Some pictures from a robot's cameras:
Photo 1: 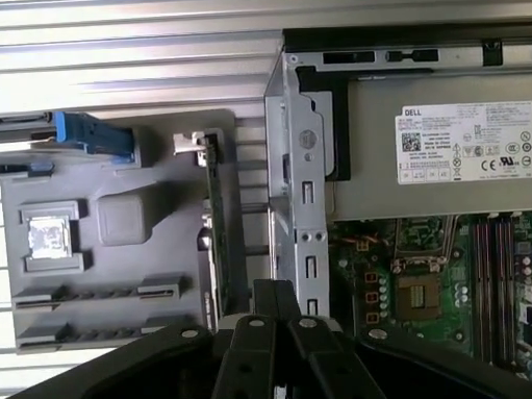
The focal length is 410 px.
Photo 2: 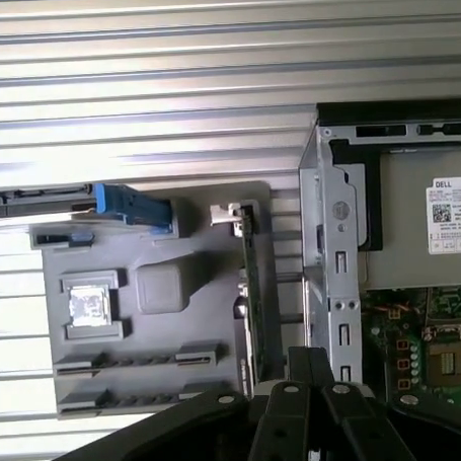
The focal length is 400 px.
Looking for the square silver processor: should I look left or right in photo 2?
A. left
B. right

A.

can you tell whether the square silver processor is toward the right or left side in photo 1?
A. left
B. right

A.

